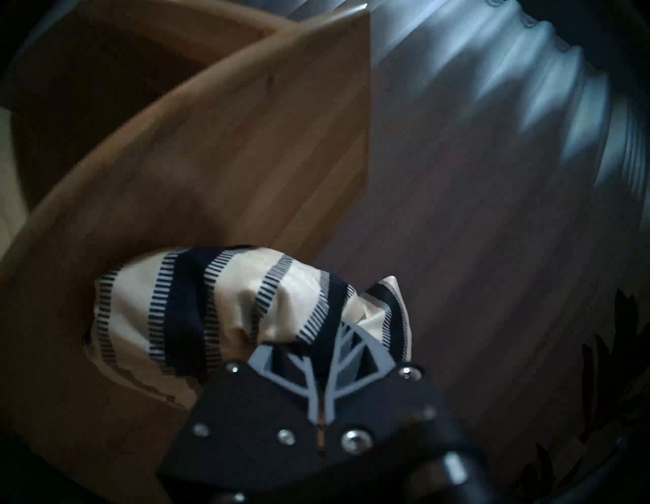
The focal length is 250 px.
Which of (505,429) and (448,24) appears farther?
(448,24)

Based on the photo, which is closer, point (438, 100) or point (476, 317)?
point (476, 317)

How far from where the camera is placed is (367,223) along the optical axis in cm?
92.5

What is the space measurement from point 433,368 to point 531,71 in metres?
1.369

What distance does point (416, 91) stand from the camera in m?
0.976

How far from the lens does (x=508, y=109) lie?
892 millimetres

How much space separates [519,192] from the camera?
2.737ft

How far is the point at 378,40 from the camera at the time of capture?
102.4 centimetres

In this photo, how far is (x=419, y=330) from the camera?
2.694ft

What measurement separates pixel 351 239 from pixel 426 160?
1.418ft

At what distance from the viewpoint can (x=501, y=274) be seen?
815 mm

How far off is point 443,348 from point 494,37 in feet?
4.684

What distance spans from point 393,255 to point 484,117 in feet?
2.300

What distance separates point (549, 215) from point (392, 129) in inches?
27.64

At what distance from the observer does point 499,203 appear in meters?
0.842

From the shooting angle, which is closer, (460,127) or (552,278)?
(552,278)

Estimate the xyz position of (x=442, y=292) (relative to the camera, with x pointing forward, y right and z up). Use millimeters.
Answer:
(832, 421, -147)

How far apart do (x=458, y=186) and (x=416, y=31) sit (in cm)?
79.5

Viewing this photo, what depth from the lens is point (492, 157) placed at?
0.883 metres

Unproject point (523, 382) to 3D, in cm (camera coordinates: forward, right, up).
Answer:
(74.0, 72.2, -47.2)

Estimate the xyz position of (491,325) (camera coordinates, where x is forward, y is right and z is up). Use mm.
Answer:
(792, 592, -261)
